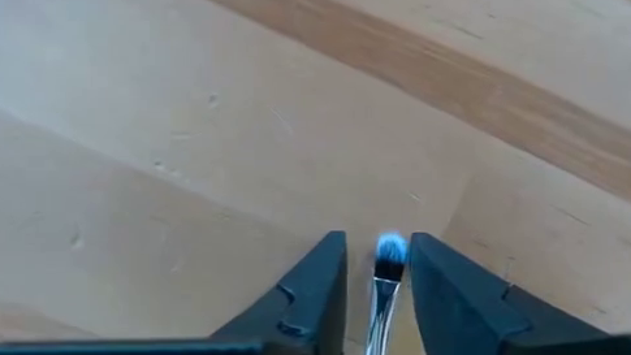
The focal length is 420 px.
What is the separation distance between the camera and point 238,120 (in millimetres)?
96

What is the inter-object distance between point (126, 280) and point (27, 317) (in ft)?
0.081

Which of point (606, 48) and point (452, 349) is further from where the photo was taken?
point (606, 48)

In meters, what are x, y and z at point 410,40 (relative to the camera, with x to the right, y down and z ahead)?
(0.021, -0.031, 0.094)

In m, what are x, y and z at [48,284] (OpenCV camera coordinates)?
(-0.062, 0.025, 0.101)

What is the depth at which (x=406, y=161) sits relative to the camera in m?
0.100

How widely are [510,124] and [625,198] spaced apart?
3.9cm

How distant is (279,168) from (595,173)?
0.080 m

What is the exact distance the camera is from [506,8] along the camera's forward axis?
93mm

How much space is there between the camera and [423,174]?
10.1 centimetres

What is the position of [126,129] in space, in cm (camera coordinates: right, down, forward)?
(-4.1, -1.1, 9.5)

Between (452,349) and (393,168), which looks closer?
(452,349)

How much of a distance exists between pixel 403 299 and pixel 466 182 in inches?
1.33

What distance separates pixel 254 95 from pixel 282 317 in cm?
5.1

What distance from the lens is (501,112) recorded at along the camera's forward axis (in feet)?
0.322

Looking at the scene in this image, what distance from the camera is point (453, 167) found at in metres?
0.101

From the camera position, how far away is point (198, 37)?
92 millimetres

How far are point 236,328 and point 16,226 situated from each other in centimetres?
6.7

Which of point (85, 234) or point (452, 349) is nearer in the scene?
point (452, 349)

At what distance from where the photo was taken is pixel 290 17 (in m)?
0.092

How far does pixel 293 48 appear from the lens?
9.3 centimetres
